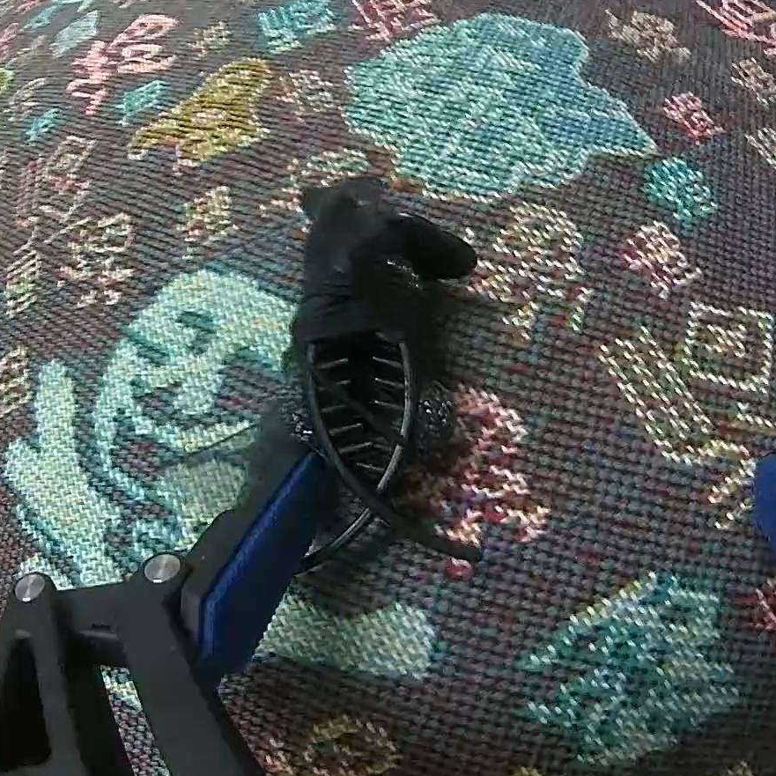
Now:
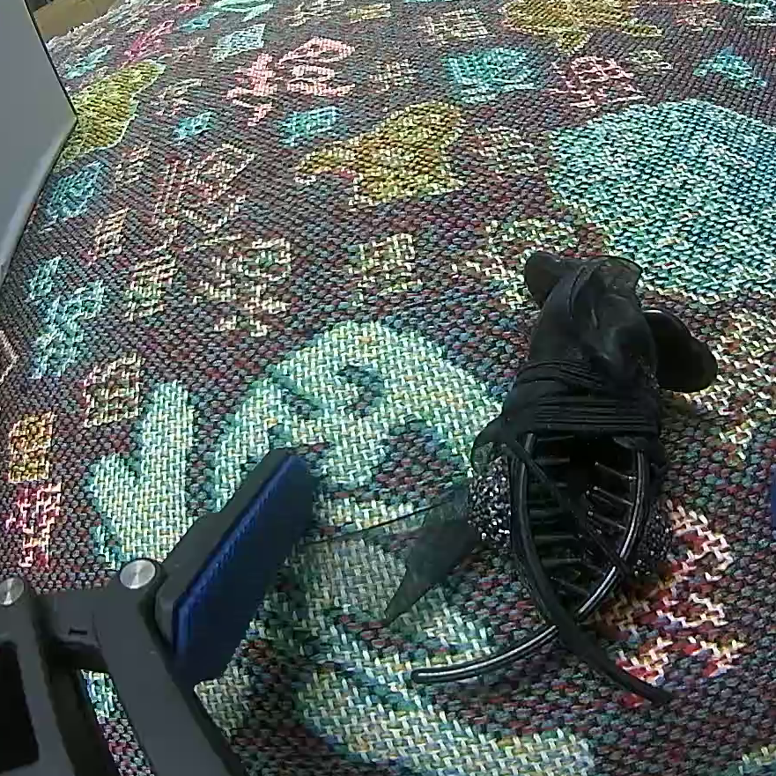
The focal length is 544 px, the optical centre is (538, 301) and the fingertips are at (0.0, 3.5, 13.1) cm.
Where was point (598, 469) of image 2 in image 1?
[377, 363]
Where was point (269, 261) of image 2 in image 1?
[113, 235]
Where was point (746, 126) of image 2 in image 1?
[535, 31]
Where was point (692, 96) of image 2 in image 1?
[484, 11]
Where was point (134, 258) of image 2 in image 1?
[6, 260]
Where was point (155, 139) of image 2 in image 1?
[10, 145]
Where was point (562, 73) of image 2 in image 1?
[361, 9]
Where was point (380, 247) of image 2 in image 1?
[202, 202]
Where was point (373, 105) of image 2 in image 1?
[191, 72]
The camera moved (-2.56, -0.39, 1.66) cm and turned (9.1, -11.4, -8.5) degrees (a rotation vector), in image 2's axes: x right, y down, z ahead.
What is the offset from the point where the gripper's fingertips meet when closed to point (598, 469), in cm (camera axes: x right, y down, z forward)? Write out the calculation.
Match in image 1: (377, 363)
Lens distortion: small
Corrected for the turn = (377, 363) rotated by (-9.1, 11.4, 8.5) degrees = (473, 432)
Shift in x = 473 − 598 = -125 px
Pixels from centre = 473 − 538 = -65 px
Depth = (focal length × move right − pixels from centre × move ahead) ÷ shift = (544 × (-2.56) − (-65) × 1.66) ÷ (-125) = (-1392.64 − (-107.9)) ÷ (-125) = -1284.74 ÷ (-125) = 10.3 cm
Right of the camera ≈ 1.2 cm
Down from the camera ≈ 3.3 cm
From the fingertips = (right, down, depth) − fingertips = (1.2, 3.3, 10.3) − (0.0, 3.5, 13.1) = (1.2, -0.2, -2.8) cm
If I closed now, would that point be between the fingertips? maybe
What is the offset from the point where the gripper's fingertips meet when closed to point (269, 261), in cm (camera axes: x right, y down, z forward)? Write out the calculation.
Match in image 1: (113, 235)
Lens distortion: too large to triangulate
Estimated depth ≈ 14.6 cm
Right of the camera ≈ -7.9 cm
Down from the camera ≈ -1.2 cm
From the fingertips = (right, down, depth) − fingertips = (-7.9, -1.2, 14.6) − (0.0, 3.5, 13.1) = (-7.9, -4.7, 1.5) cm
If I closed now, would that point be between the fingertips? no
